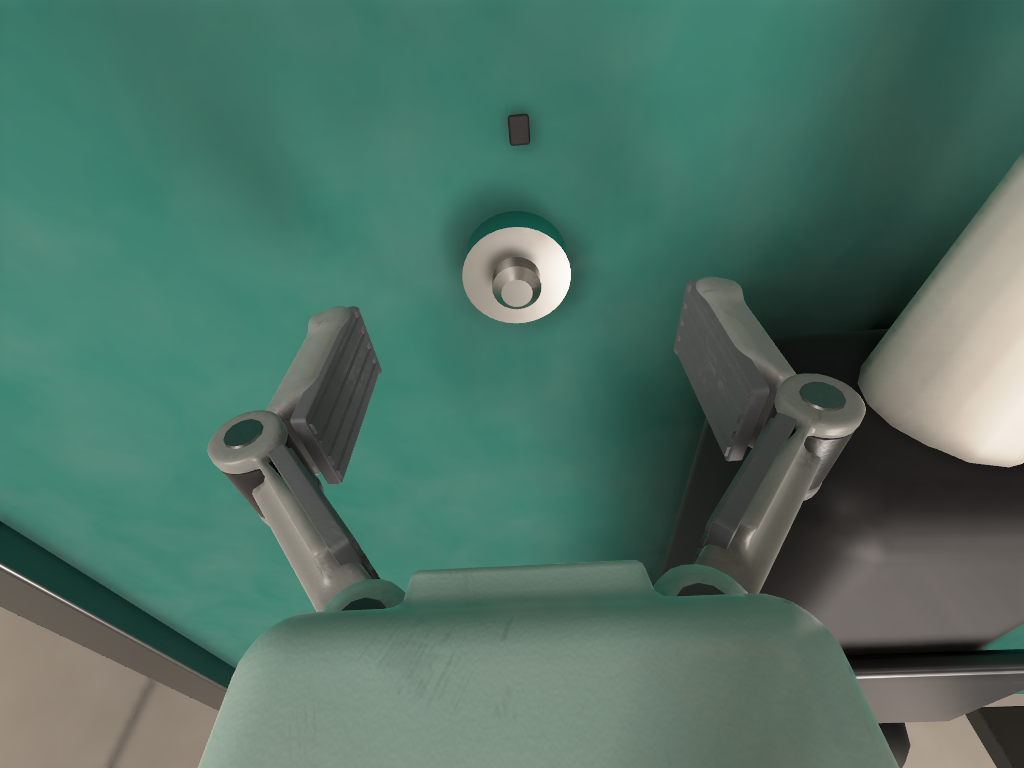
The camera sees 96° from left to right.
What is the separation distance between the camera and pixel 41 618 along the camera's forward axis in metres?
0.329

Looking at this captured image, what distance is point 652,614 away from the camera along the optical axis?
5.3 cm

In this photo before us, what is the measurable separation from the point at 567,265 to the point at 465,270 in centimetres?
3.3

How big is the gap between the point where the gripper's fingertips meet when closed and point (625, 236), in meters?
0.054

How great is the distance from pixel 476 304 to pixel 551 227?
3.6 centimetres

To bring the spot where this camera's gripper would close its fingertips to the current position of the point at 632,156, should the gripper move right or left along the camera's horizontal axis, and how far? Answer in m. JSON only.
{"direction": "right", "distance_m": 0.033}

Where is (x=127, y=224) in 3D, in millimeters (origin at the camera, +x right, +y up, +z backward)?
(-127, 53, -154)

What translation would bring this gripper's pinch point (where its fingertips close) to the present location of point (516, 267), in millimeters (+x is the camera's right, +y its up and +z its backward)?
(-2, 21, -10)

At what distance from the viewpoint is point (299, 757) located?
45 mm

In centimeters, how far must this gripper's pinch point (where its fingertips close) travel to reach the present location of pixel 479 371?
6.6

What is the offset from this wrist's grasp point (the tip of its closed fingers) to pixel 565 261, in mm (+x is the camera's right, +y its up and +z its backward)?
(14, 24, -15)

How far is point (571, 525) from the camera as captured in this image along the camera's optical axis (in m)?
0.286

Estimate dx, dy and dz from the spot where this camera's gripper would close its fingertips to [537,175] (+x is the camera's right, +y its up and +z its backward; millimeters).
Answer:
(5, 49, -8)

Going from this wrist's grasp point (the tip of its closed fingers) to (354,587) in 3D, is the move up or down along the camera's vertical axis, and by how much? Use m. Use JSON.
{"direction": "down", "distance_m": 0.046}

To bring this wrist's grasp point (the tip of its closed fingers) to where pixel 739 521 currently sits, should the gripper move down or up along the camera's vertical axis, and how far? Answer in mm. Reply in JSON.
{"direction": "down", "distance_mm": 37}

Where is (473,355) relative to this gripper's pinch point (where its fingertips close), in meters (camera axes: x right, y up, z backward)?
(-0.019, -0.003, -0.057)

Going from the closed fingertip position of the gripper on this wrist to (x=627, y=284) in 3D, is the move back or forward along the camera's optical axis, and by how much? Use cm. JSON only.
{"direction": "forward", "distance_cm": 3.5}

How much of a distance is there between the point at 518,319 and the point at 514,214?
0.117 feet

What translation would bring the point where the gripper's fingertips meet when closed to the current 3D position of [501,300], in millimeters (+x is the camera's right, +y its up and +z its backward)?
(-6, 12, -16)

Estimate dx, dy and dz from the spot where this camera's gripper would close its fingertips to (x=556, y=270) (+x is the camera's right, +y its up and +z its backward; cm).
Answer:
(1.2, 2.2, -1.7)
